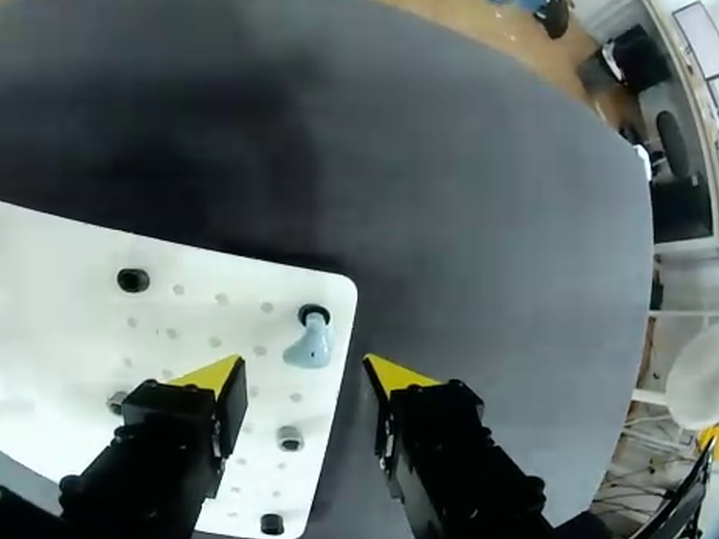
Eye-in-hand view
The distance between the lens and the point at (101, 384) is 114 millimeters.
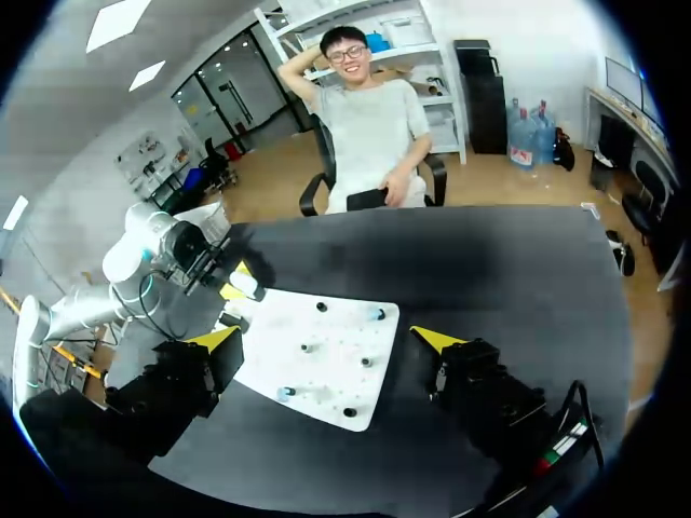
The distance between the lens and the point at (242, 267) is 359 millimeters.
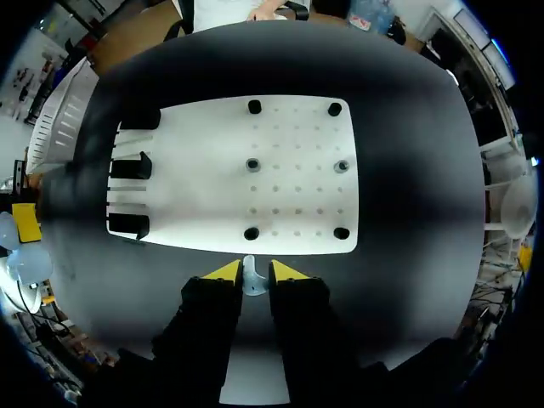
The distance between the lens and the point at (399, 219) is 155 millimeters.
